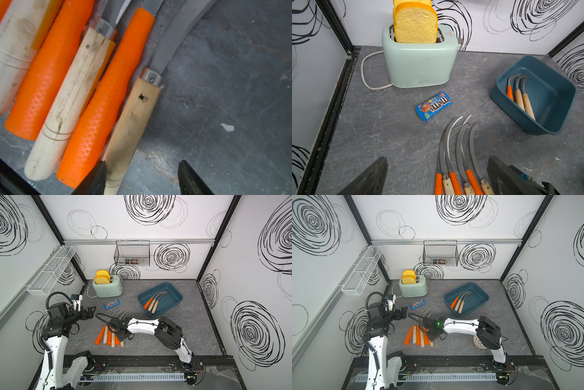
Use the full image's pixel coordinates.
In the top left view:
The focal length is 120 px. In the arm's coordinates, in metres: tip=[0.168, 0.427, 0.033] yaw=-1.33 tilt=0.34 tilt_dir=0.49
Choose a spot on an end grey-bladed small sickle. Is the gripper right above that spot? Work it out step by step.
End grey-bladed small sickle: at (131, 119)
Where the gripper would land: (145, 151)
Error right in the image ≈ -0.009 m
Error up in the image ≈ 0.036 m
Image right, in the arm's axes = (cos(yaw), sin(yaw)) = (cos(-1.33), sin(-1.33)) = (0.238, -0.971)
Image up, in the arm's axes = (-sin(yaw), cos(yaw)) = (0.971, 0.238)
Move = error right × image right + error up × image up = -0.009 × (0.238, -0.971) + 0.036 × (0.971, 0.238) = (0.033, 0.017) m
Goal = tip + move = (0.168, 0.427) + (0.033, 0.017) = (0.201, 0.444) m
Length of the move = √(0.033² + 0.017²) = 0.037 m
Lined up (within 0.02 m)? 0.037 ≥ 0.02, so no
